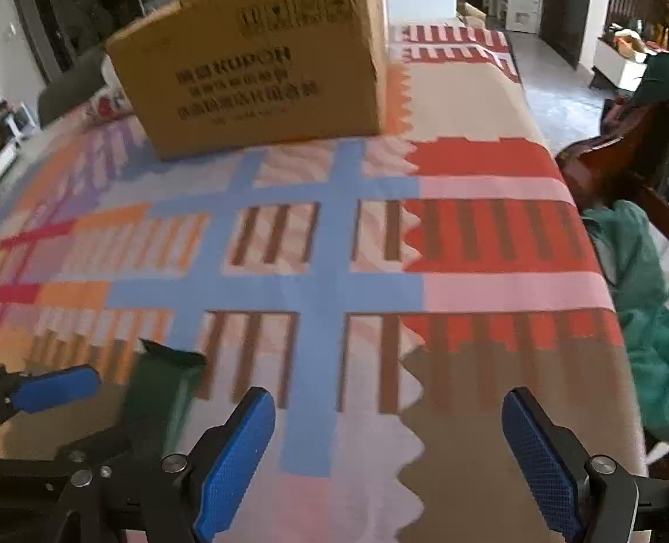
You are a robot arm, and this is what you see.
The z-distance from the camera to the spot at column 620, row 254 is 30.3 cm.
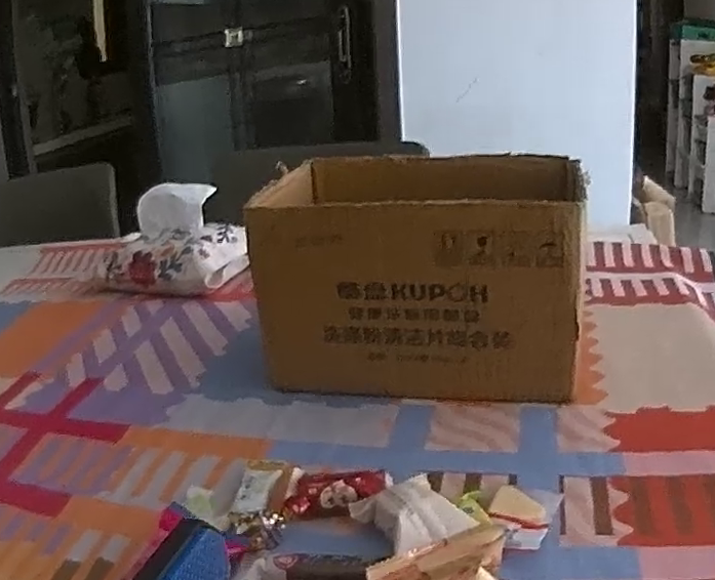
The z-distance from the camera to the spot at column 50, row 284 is 82.7 cm.
